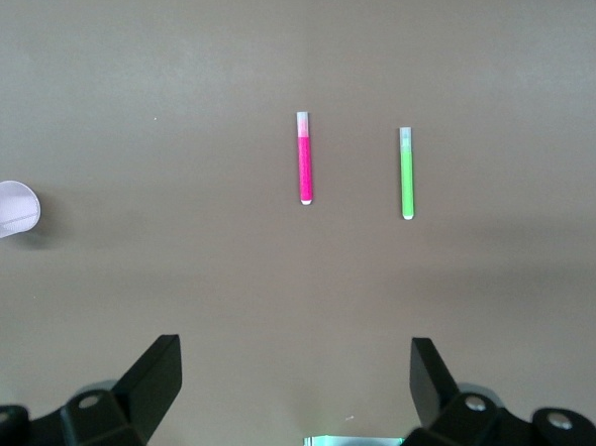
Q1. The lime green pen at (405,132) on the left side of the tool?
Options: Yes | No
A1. No

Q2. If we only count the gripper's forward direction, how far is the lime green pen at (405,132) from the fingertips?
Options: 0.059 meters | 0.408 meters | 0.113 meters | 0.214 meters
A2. 0.408 meters

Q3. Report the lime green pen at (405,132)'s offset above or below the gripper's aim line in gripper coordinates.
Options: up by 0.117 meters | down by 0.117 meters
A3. up by 0.117 meters

